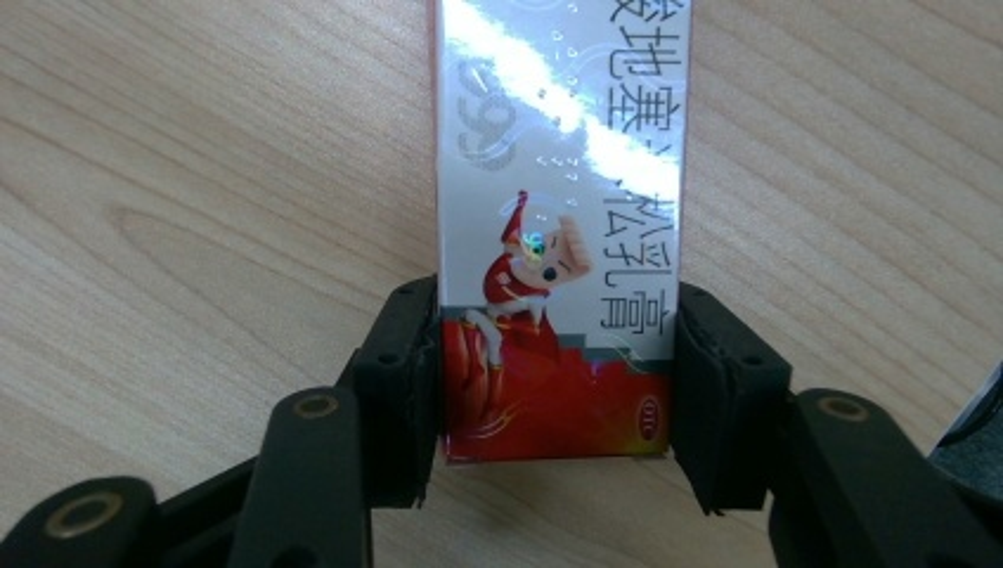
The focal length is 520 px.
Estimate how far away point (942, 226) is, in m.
0.109
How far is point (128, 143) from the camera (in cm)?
10.3
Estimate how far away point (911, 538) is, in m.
0.048
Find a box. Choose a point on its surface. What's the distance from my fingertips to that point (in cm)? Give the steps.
Where the fingertips would meet: pixel (541, 313), depth ≈ 11.2 cm
Box: pixel (561, 72), depth ≈ 7.7 cm
Ahead = object depth − fingertip depth = 7.7 − 11.2 = -3.5 cm
Right of the fingertips ≈ 0.0 cm
Down from the fingertips ≈ -3.8 cm
Straight-line distance = √(ahead² + right² + down²) = √((-3.5)² + 0.0² + (-3.8)²) = 5.2 cm
